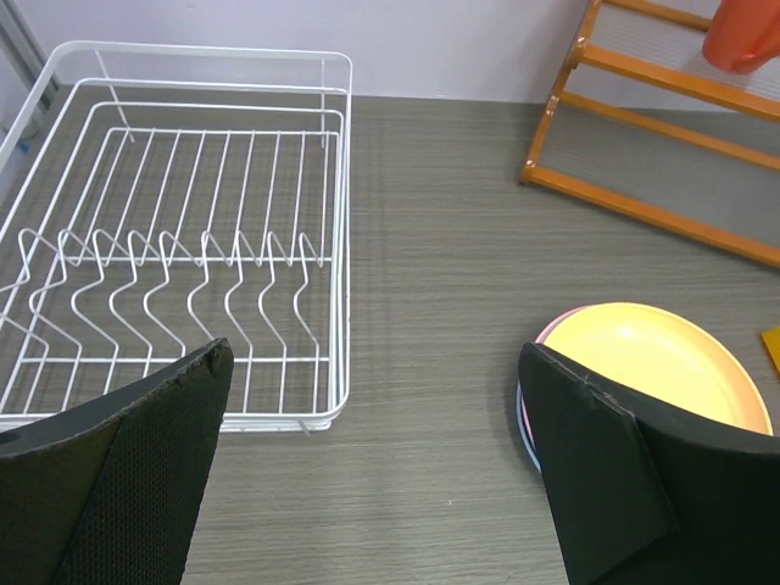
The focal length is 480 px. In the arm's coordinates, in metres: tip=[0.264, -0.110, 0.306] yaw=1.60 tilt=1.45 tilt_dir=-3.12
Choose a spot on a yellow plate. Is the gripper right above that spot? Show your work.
Yellow plate: pixel (646, 347)
Spot straight below the gripper: (355, 509)
Error right in the image: about 0.274 m
Error up in the image: about 0.138 m
Image right, in the arm's axes = (cos(yaw), sin(yaw)) = (cos(1.60), sin(1.60)) = (-0.029, 1.000)
Image up, in the arm's axes = (-sin(yaw), cos(yaw)) = (-1.000, -0.029)
Move = error right * image right + error up * image up = 0.274 * (-0.029, 1.000) + 0.138 * (-1.000, -0.029) = (-0.146, 0.270) m
Target = tip + move = (0.264, -0.110) + (-0.146, 0.270) = (0.118, 0.160) m
Length of the move = sqrt((-0.146)^2 + 0.270^2) = 0.307 m
Lined up (within 0.02 m)? 0.307 >= 0.02, so no
